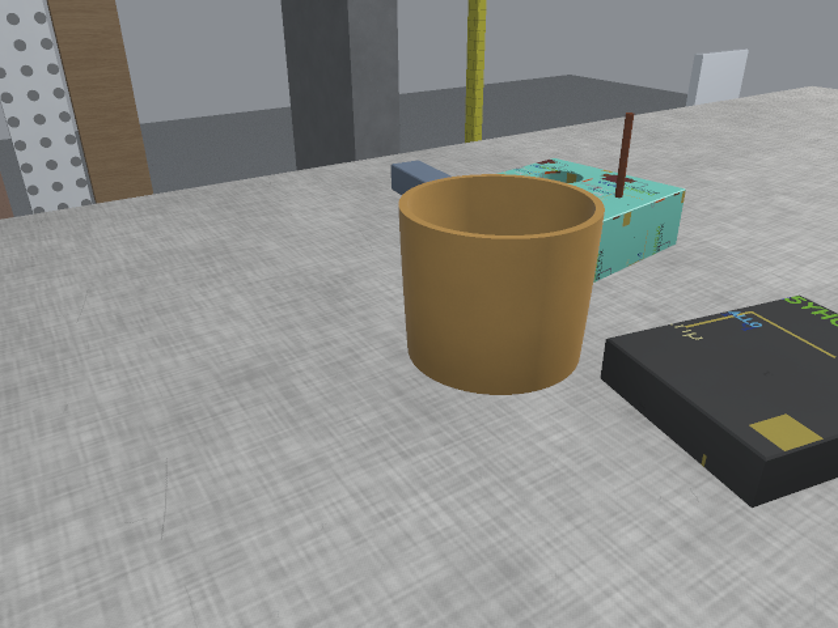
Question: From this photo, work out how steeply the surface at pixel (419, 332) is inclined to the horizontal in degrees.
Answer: 87 degrees

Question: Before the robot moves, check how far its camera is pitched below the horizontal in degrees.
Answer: 28 degrees

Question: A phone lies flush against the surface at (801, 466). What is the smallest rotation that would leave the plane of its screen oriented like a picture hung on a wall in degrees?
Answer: 0 degrees

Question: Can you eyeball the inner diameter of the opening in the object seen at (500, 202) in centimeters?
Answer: 8.1 centimetres

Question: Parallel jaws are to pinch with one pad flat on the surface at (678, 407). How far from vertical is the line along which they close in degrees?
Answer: 90 degrees

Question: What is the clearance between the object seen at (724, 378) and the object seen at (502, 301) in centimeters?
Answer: 1.2 centimetres

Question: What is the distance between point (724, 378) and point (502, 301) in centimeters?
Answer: 9.0 centimetres

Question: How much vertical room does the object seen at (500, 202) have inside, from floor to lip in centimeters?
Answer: 6.7 centimetres

